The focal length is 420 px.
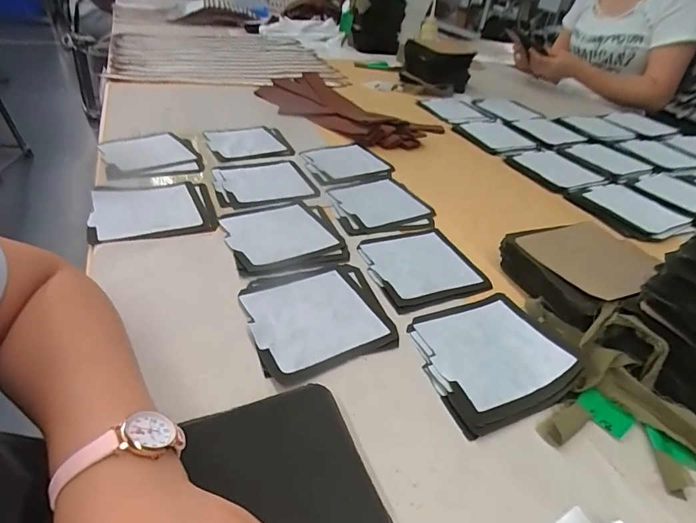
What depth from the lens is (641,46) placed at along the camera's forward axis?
3.639 feet

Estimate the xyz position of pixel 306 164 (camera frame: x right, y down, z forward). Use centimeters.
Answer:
(-6.9, -16.2, 69.6)

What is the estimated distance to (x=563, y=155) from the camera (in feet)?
2.79

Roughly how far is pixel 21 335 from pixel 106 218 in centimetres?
28.1

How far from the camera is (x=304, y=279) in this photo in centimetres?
46.6

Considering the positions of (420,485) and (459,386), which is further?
(459,386)

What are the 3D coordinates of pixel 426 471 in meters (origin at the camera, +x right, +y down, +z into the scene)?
(0.058, 0.156, 0.311)

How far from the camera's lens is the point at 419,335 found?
0.41m

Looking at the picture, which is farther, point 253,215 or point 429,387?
point 253,215

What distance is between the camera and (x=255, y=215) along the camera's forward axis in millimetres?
554

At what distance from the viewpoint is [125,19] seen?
1688 millimetres

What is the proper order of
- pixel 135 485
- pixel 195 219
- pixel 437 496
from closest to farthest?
1. pixel 135 485
2. pixel 437 496
3. pixel 195 219

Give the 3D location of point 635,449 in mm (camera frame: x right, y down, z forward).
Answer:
(237, 155, 345)

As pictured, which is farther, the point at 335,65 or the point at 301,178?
the point at 335,65

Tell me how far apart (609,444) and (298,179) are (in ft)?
1.69

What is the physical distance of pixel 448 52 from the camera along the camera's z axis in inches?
45.46

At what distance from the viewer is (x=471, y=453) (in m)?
0.33

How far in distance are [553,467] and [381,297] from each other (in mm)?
215

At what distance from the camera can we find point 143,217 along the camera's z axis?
1.727 ft

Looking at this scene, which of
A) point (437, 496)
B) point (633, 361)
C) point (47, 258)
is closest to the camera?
point (437, 496)

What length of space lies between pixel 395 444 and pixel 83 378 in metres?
0.22

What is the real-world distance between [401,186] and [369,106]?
0.52m

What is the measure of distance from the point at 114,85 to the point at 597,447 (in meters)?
1.09
